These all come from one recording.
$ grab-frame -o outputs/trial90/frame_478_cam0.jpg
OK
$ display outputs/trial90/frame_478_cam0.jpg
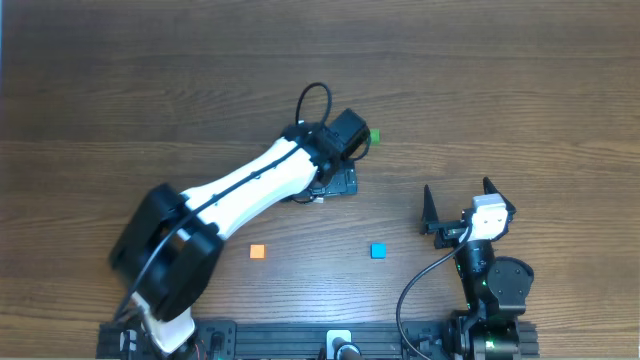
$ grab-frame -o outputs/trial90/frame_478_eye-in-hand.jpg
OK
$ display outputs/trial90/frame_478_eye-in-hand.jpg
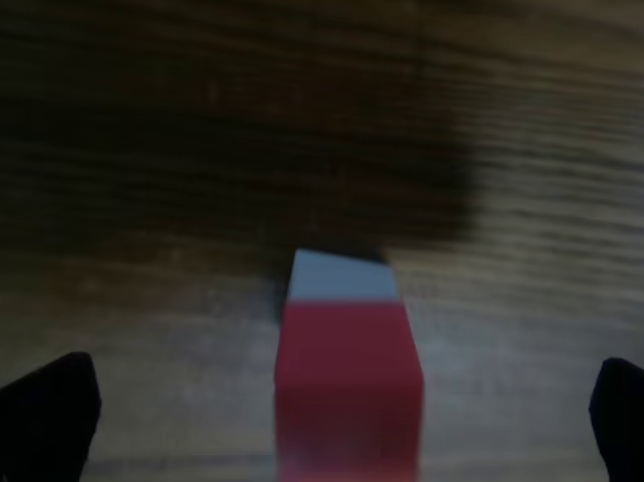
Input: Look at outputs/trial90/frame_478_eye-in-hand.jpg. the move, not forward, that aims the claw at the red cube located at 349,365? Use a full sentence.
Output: In the wrist camera view, aligning the jaws with the red cube located at 349,365 takes a move of 0.2 cm right and 1.1 cm up.
